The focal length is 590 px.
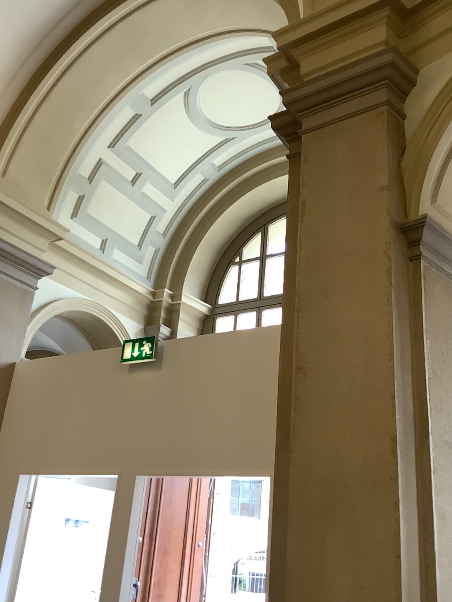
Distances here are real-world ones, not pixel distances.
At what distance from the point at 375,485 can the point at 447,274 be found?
4.13 ft

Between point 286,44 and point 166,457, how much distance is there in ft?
10.2

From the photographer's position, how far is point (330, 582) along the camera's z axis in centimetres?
259

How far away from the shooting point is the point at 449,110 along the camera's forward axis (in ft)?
10.8

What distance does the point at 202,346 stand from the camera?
15.8 feet

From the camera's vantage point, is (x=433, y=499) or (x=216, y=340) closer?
(x=433, y=499)

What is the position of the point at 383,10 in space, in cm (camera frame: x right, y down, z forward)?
(97, -179, 368)

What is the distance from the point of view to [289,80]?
152 inches

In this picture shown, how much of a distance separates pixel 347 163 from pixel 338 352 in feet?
3.71

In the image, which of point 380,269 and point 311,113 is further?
point 311,113

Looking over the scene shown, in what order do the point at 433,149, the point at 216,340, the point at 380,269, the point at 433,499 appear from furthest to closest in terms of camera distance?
the point at 216,340 → the point at 433,149 → the point at 380,269 → the point at 433,499

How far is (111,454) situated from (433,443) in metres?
2.84

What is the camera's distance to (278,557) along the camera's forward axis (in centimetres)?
288

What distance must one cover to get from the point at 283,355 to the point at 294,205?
3.04 ft

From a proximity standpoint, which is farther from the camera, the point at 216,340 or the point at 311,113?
the point at 216,340

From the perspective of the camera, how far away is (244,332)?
461 cm

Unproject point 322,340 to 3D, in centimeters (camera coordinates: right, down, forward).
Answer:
(50, 21, 309)

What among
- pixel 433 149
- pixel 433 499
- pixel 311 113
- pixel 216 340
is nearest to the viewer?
pixel 433 499

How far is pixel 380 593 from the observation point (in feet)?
8.12

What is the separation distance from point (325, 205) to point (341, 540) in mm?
1800

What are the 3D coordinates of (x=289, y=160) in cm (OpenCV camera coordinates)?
(39, -87, 368)

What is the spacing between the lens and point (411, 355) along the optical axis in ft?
9.44

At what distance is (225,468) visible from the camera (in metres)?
4.24
